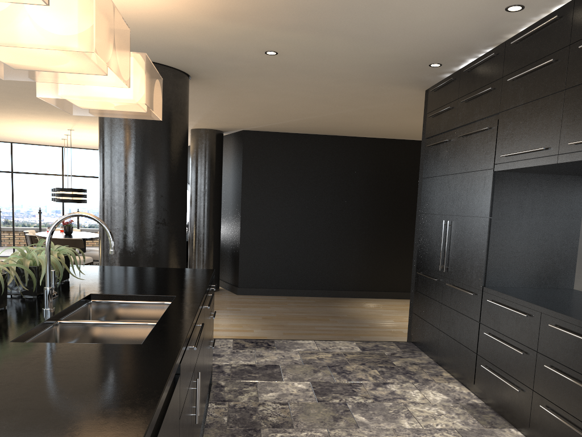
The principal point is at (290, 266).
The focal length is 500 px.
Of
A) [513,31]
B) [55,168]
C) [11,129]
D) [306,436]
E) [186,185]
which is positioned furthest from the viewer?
[55,168]

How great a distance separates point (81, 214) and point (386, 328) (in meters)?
5.15

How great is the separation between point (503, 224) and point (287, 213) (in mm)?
5142

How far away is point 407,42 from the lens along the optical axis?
358cm

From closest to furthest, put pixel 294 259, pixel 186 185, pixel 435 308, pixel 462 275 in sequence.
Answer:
pixel 462 275 → pixel 435 308 → pixel 186 185 → pixel 294 259

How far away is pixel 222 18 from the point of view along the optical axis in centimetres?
326

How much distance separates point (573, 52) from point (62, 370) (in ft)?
9.50

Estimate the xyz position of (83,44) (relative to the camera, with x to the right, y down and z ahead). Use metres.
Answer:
(-0.71, -0.76, 1.72)

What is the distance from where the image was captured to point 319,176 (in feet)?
27.6

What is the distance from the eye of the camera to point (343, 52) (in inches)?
152

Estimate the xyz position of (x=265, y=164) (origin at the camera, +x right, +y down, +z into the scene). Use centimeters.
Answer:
(-42, -168, 830)

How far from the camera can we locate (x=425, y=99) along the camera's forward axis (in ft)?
16.2

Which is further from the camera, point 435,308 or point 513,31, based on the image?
point 435,308

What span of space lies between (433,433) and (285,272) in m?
5.67

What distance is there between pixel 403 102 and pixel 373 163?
2.91 meters

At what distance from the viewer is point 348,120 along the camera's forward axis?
22.7 feet

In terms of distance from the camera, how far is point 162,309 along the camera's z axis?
256 cm

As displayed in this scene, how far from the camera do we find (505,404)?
326 cm

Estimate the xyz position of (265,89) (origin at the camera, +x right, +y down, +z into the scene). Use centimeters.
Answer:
(-27, -185, 524)

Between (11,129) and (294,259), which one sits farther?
(11,129)

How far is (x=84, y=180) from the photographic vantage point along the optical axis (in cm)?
1272

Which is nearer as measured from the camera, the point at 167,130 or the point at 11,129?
the point at 167,130

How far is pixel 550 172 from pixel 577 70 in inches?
35.3
